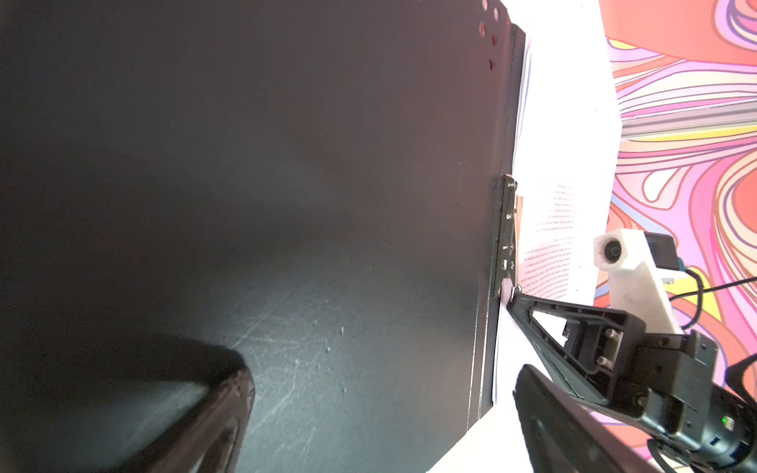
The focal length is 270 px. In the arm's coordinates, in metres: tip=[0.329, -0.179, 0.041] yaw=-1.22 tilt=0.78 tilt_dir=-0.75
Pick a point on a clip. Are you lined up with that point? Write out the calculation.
Clip: pixel (507, 233)
Where the gripper would land if it went straight down: (325, 342)
Error right in the picture ≈ 0.184 m
Error up in the picture ≈ 0.029 m
Picture right, in the arm's axes = (cos(yaw), sin(yaw)) = (cos(-1.22), sin(-1.22)) = (0.344, -0.939)
Picture up, in the arm's axes = (-sin(yaw), cos(yaw)) = (0.939, 0.344)
Move = error right × picture right + error up × picture up = 0.184 × (0.344, -0.939) + 0.029 × (0.939, 0.344) = (0.091, -0.163) m
Goal = tip + move = (0.329, -0.179) + (0.091, -0.163) = (0.420, -0.342) m
Distance to move = √(0.091² + (-0.163)²) = 0.187 m
Lined up (within 0.02 m)? 0.187 ≥ 0.02, so no
